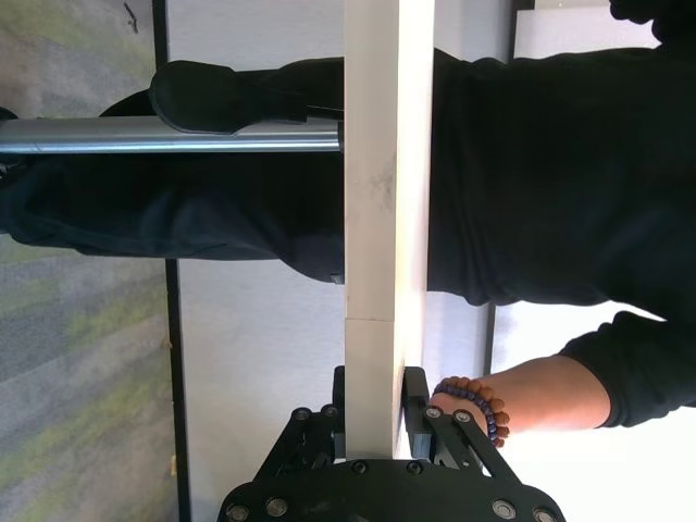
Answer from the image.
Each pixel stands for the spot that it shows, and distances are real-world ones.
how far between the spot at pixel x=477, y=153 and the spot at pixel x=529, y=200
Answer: 7.3 centimetres
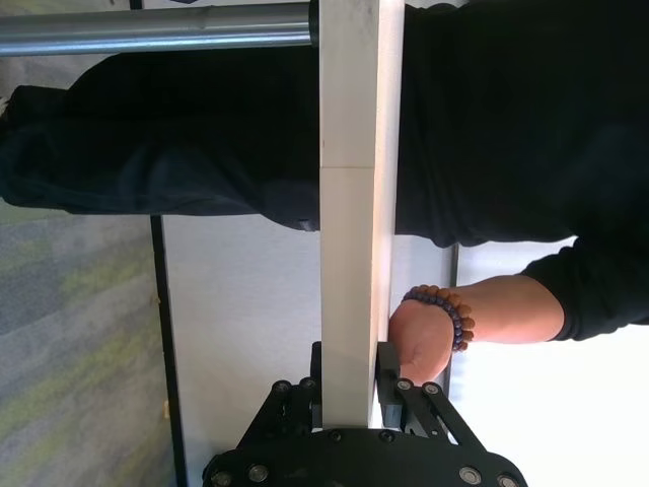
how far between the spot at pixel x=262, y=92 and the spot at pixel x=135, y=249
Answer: 88.8 centimetres
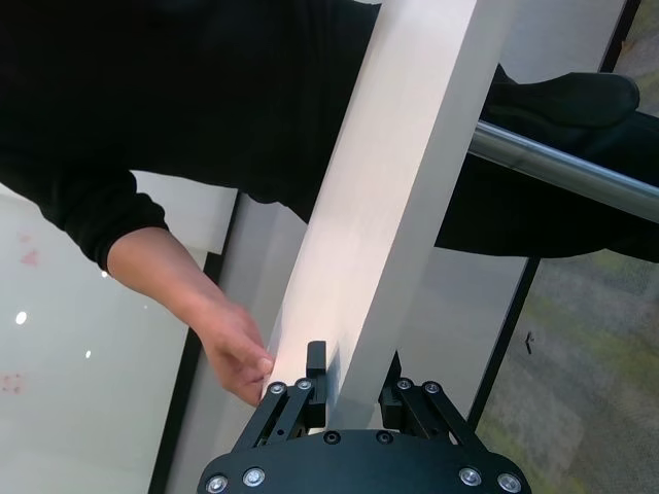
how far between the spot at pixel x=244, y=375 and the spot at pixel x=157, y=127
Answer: 31.5 centimetres
